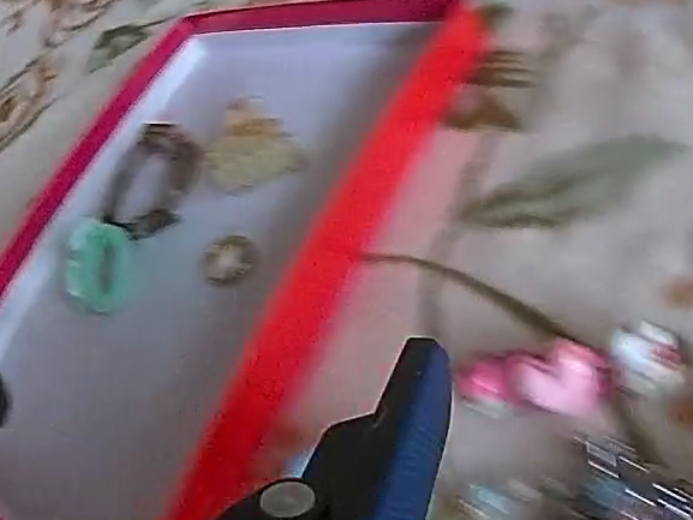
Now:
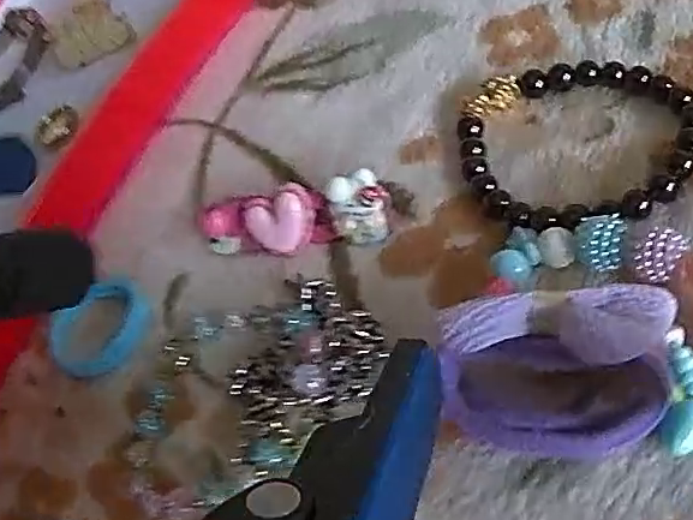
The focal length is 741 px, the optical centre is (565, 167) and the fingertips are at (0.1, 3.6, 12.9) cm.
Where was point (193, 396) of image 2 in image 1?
out of view
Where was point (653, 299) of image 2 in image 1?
out of view
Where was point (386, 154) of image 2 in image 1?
[650, 298]
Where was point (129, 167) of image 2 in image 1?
[333, 309]
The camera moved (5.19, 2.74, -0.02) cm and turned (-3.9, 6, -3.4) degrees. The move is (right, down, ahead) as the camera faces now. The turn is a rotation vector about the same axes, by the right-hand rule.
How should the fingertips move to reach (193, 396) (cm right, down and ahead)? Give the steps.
Match in image 1: out of view, so can't triangulate
Depth ≈ 16.2 cm
Right of the camera ≈ -9.3 cm
Down from the camera ≈ 5.7 cm
Offset = (right, down, depth) - fingertips = (-9.3, 5.7, 16.2) - (0.1, 3.6, 12.9) = (-9.4, 2.1, 3.3) cm
Between the fingers? no
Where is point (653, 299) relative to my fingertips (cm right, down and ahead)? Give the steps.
Match in image 1: out of view, so can't triangulate
Depth ≈ 13.8 cm
Right of the camera = (x - centre x) * depth / focal length = (653 - 565) * 13.8 / 741 = 1.6 cm
Down from the camera = (y - centre y) * depth / focal length = (299 - 167) * 13.8 / 741 = 2.5 cm
Offset = (right, down, depth) - fingertips = (1.6, 2.5, 13.8) - (0.1, 3.6, 12.9) = (1.5, -1.1, 0.9) cm
Between the fingers? maybe
